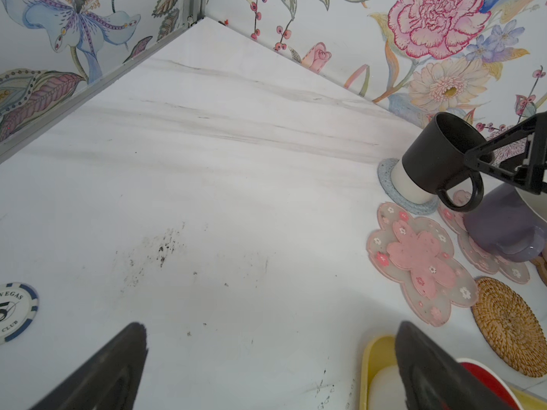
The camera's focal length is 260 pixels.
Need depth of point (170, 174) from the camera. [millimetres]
294 mm
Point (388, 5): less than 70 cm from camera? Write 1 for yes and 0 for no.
1
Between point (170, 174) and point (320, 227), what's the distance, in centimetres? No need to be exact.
19 cm
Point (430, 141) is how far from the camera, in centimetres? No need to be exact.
34 cm
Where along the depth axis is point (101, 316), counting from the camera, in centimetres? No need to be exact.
21 cm
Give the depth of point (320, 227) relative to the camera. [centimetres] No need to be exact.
32 cm
